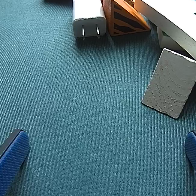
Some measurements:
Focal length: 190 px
1. Which has the lower depth value, the white charger plug located at (89, 18) or the small white block located at (172, 82)?
A) the white charger plug
B) the small white block
B
2. Which has the lower depth value, the orange striped wedge located at (124, 14) or the long white block located at (181, 25)?
A) the orange striped wedge
B) the long white block
B
3. Measure longest side of the small white block located at (172, 82).
A) 42 mm
B) 90 mm
A
